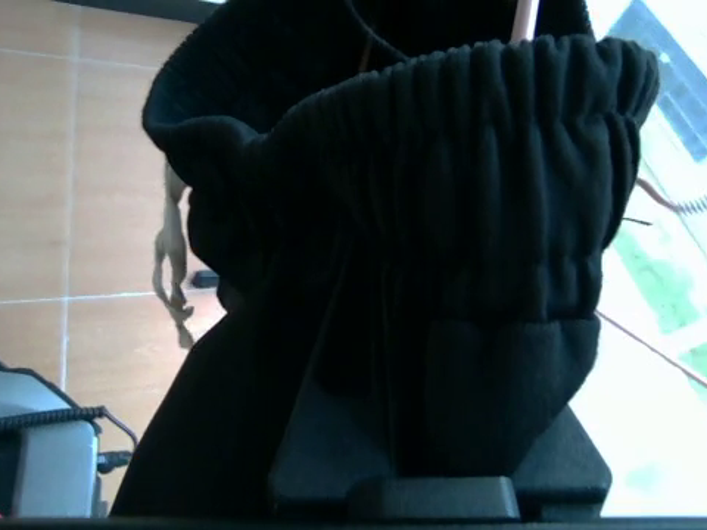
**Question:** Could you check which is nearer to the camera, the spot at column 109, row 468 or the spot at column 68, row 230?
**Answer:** The spot at column 109, row 468

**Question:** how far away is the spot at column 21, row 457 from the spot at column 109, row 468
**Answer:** 5.0 in

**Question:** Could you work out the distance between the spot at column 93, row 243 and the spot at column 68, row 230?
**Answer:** 2.6 in

